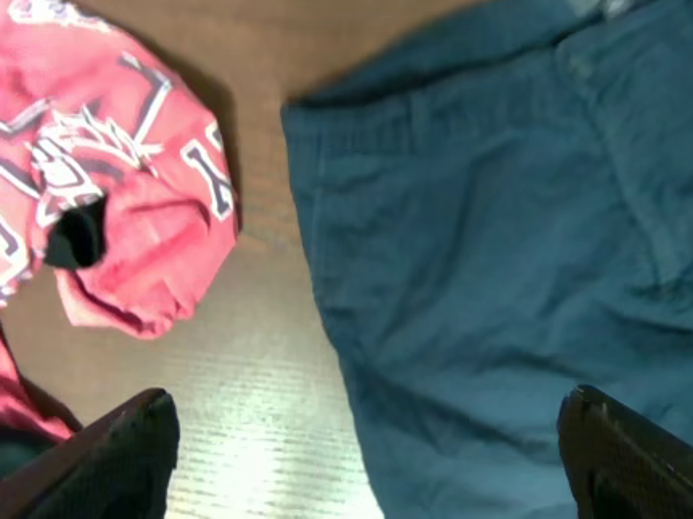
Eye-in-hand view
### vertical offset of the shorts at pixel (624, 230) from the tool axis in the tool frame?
Down: 0.084 m.

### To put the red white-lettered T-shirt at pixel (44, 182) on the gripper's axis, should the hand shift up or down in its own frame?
Down.

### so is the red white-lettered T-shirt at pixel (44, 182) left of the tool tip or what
Yes.

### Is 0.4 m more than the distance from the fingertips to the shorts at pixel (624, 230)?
Yes.

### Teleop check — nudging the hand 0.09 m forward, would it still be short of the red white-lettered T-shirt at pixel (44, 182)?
Yes.

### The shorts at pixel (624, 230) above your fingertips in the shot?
Yes.

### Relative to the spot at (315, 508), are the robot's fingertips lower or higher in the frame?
Higher.

